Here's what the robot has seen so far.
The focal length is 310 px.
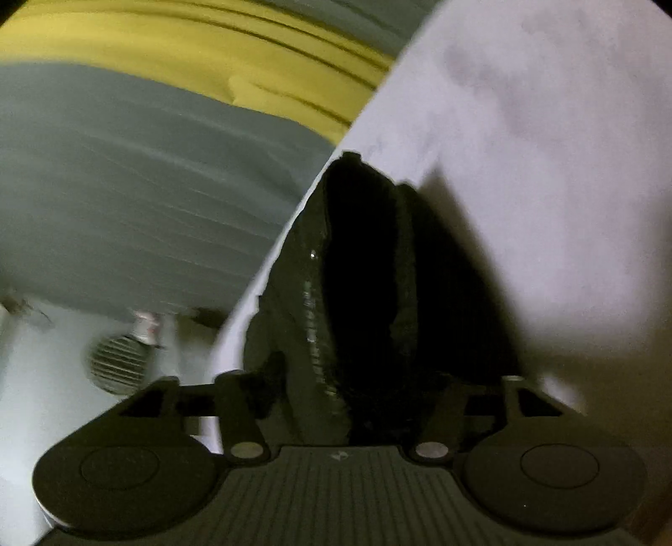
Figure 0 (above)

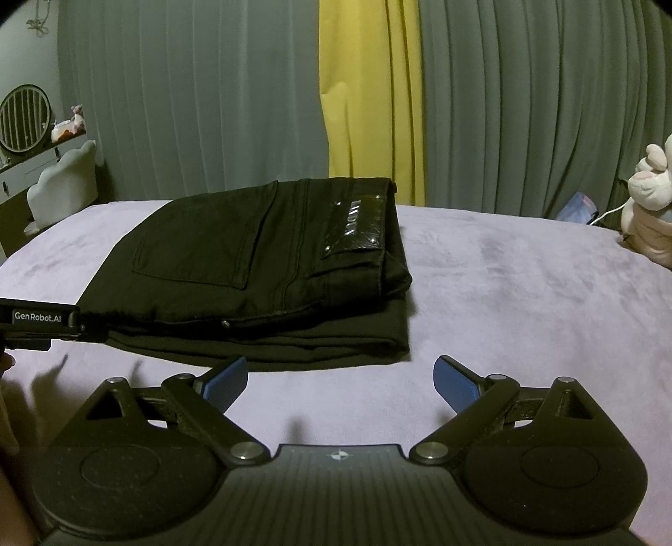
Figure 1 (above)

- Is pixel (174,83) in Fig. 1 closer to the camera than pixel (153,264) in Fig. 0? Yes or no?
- yes
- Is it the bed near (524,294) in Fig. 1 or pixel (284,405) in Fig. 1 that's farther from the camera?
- the bed near (524,294) in Fig. 1
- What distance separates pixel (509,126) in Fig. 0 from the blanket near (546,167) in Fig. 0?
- 4.7 centimetres
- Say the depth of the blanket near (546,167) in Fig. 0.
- 14.6 centimetres
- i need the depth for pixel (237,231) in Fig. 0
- 128.8 centimetres
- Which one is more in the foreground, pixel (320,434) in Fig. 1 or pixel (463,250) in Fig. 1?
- pixel (320,434) in Fig. 1
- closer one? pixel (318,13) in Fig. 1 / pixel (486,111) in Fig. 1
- pixel (318,13) in Fig. 1
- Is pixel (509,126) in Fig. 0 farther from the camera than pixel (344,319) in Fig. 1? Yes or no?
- no
